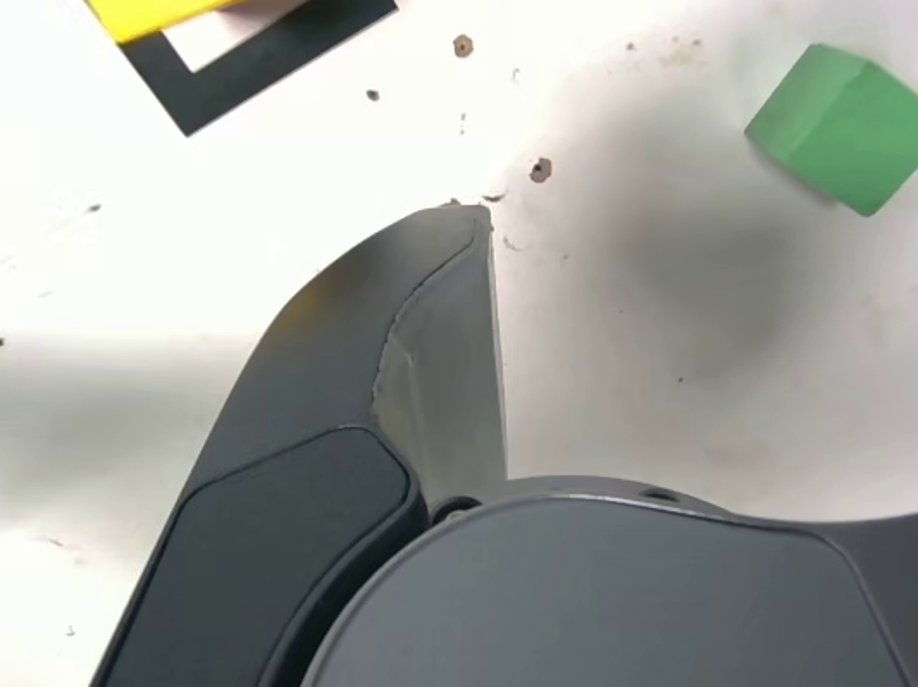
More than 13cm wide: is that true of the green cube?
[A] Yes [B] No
[B]
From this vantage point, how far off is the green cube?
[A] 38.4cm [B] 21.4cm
[B]
